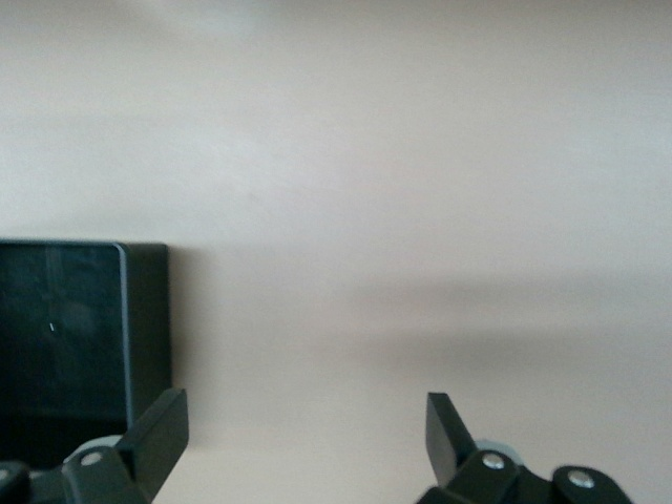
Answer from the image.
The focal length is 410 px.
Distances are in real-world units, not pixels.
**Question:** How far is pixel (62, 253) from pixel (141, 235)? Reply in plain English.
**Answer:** Pixel (62, 253) and pixel (141, 235) sit about 96 mm from each other.

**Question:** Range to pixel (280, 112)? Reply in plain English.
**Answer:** Pixel (280, 112) is at a depth of 458 mm.

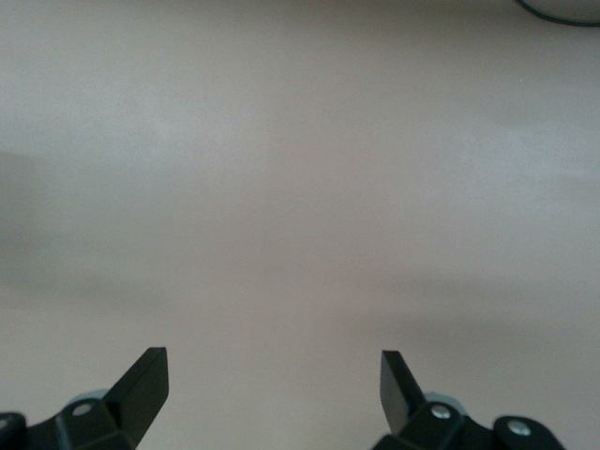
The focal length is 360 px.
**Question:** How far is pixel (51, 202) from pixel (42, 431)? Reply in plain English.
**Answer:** Pixel (51, 202) and pixel (42, 431) sit about 582 mm from each other.

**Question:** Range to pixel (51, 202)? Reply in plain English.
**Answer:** Pixel (51, 202) is at a depth of 574 mm.

